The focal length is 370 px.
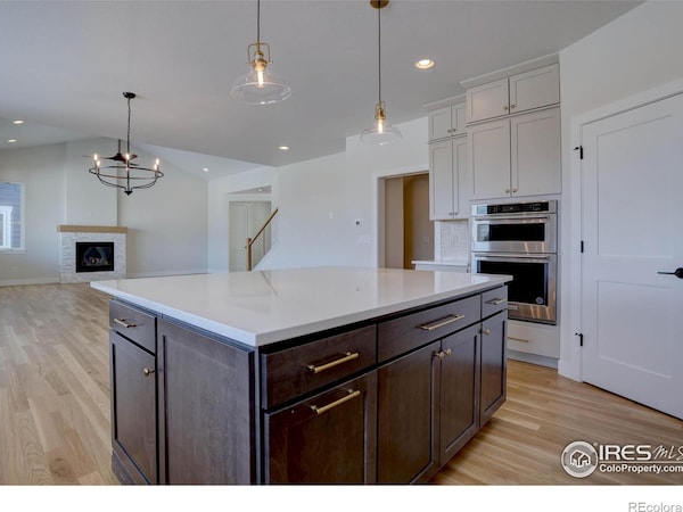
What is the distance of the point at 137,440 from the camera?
1.48 m

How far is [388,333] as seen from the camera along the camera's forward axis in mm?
1289

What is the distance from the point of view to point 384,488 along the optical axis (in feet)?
3.17

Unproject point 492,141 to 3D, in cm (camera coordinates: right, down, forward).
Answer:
(139, -106, 346)

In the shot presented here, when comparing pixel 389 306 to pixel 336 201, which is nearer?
pixel 389 306

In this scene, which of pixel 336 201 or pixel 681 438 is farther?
pixel 336 201

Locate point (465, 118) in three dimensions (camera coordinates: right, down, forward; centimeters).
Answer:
(129, -144, 391)

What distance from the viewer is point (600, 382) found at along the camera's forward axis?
108 inches

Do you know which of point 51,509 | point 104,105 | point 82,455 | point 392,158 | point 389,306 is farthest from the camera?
point 392,158

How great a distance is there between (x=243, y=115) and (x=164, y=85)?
1.05 meters

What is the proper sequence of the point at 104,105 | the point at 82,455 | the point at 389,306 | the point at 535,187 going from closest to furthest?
the point at 389,306, the point at 82,455, the point at 535,187, the point at 104,105

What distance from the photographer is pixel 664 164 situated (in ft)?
7.69

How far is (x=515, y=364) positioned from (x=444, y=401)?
6.75 feet

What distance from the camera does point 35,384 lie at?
9.15ft

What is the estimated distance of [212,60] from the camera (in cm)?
308

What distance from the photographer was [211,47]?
2865mm

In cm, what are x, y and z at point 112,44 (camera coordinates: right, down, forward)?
(-174, -161, 280)

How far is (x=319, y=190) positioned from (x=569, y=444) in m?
5.66

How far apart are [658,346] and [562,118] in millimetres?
1804

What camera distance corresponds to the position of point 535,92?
10.4ft

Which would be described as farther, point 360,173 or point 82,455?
point 360,173

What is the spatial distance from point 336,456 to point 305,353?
0.36 meters

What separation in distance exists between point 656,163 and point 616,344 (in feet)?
4.05
